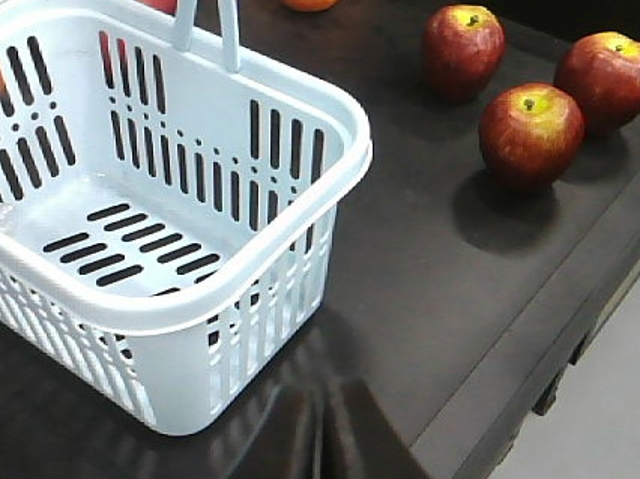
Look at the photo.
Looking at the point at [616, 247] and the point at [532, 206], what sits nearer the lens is the point at [616, 247].
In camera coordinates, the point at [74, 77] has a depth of five hundred twenty-two millimetres.
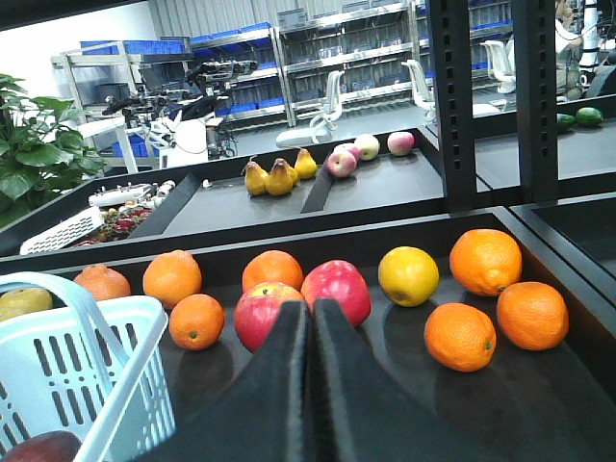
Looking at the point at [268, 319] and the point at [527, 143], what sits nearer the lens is the point at [268, 319].
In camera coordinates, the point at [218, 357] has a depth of six hundred forty-nine millimetres.
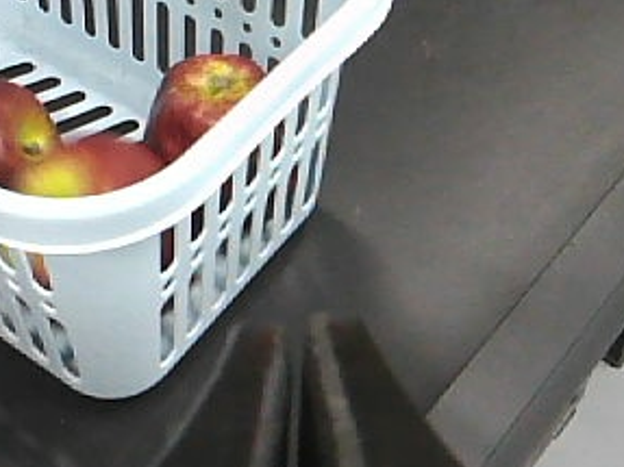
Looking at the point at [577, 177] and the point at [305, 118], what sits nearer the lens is the point at [305, 118].
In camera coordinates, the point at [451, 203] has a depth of five hundred twelve millimetres.
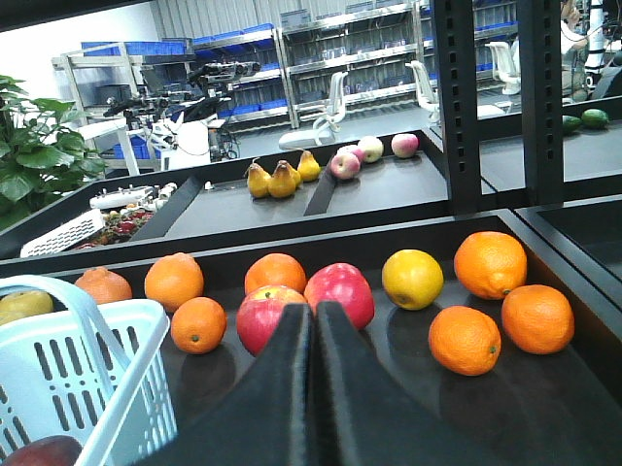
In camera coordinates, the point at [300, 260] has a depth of eight hundred thirty millimetres.
